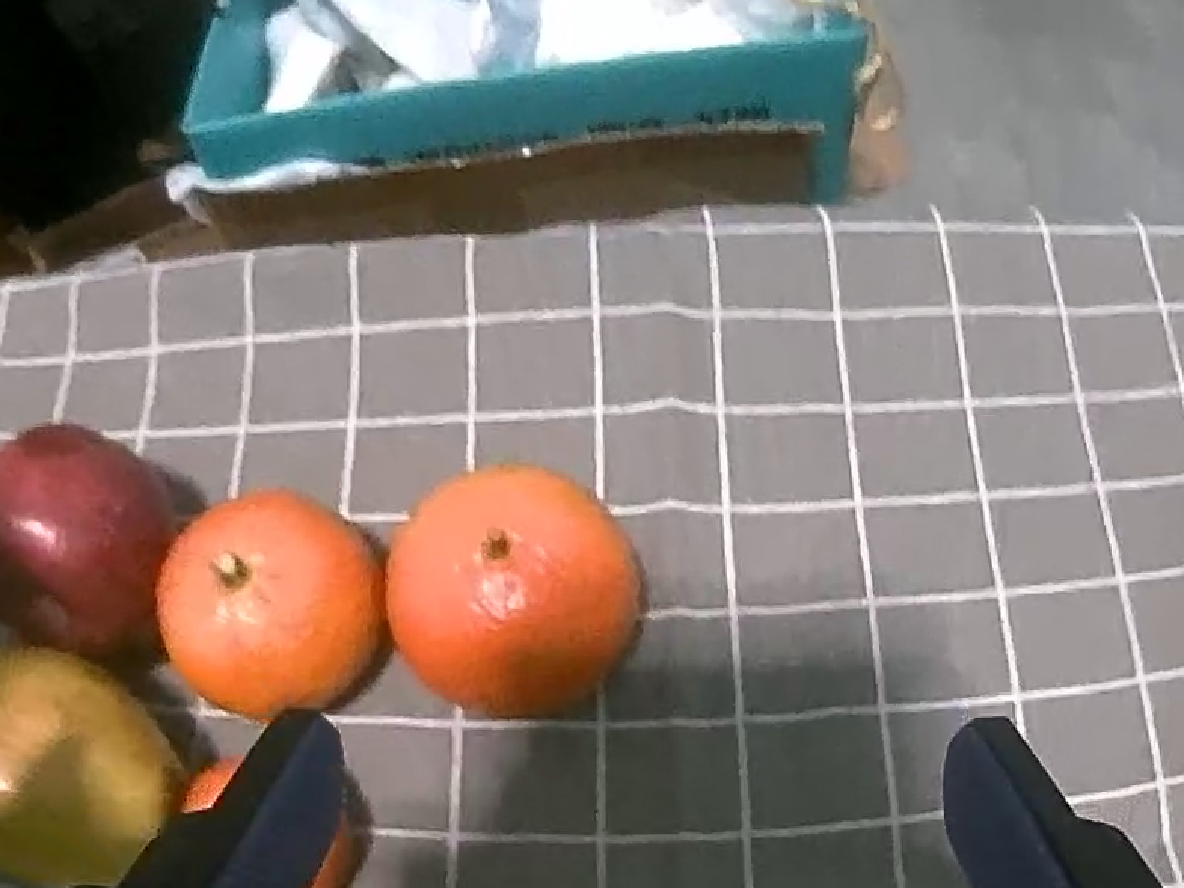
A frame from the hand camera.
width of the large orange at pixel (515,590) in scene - 6.5 centimeters
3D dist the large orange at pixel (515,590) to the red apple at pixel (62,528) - 12.6 centimeters
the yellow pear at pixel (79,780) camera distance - 18.9 centimeters
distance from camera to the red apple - 21.6 centimeters
